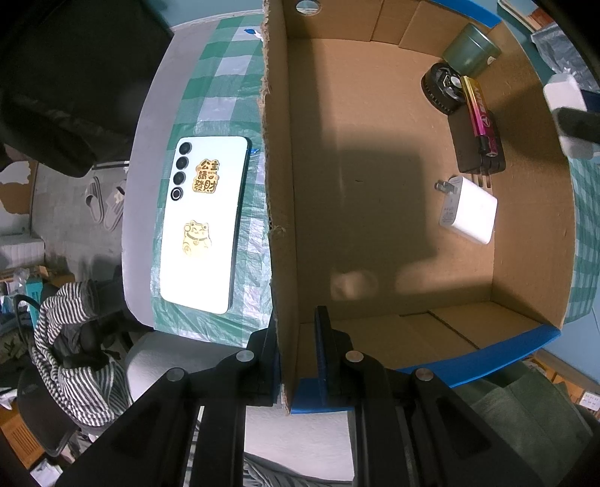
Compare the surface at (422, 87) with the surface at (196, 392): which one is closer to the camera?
For the surface at (422, 87) versus the surface at (196, 392), closer to the camera is the surface at (196, 392).
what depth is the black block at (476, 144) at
The range from the camera to the black block at (476, 144) is 14.0 centimetres.
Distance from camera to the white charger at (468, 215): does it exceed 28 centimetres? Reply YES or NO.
NO
